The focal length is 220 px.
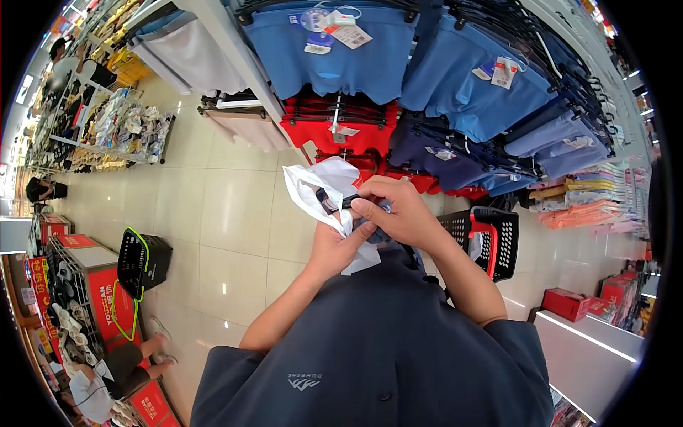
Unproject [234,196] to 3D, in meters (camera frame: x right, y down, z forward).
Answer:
(-0.689, -0.105, 1.443)

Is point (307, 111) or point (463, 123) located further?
point (307, 111)

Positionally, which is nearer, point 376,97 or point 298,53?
point 298,53

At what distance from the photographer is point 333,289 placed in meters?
0.35

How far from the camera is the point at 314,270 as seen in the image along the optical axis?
318mm

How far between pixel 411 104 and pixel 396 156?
0.37 m

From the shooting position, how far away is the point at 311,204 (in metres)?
0.33

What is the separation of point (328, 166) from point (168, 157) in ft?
5.83

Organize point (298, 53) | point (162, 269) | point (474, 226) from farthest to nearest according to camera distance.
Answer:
point (162, 269) > point (474, 226) > point (298, 53)

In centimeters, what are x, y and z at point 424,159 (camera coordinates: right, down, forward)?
(34.8, -19.5, 75.7)

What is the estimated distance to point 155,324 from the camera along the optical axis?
1.36 m

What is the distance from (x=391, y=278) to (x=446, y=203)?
1.26m

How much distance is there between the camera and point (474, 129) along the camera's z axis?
491 millimetres

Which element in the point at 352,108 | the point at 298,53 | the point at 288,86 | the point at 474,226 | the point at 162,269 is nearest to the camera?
the point at 298,53

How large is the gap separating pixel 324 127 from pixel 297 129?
0.09 m

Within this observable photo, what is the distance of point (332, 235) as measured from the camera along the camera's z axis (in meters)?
0.32

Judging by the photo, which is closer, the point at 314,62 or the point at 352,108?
the point at 314,62

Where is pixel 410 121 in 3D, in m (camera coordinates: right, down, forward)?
(0.243, -0.280, 0.608)

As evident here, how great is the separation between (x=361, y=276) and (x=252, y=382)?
0.824 feet

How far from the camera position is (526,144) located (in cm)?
45.8

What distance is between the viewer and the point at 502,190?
2.740 ft

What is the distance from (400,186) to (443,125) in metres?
0.46

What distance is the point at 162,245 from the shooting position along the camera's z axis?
128.2 cm
